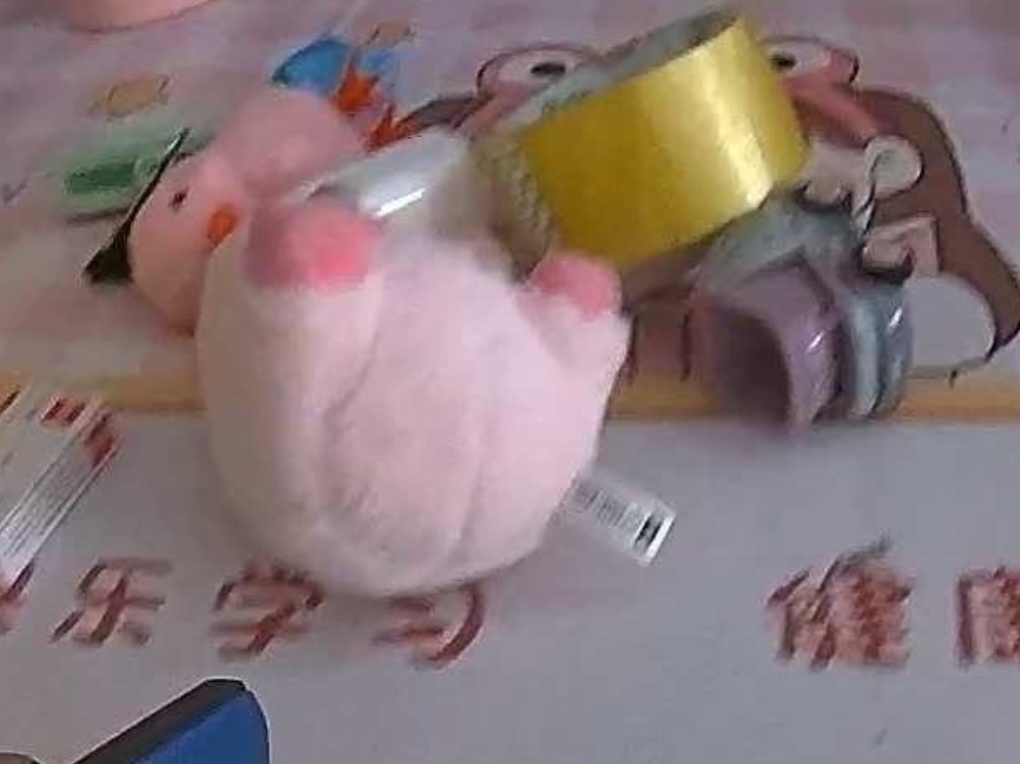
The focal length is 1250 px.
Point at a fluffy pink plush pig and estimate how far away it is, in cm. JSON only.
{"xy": [402, 405], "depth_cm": 22.2}
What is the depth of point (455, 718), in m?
0.240
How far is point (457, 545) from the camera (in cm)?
23.5
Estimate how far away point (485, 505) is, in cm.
23.4
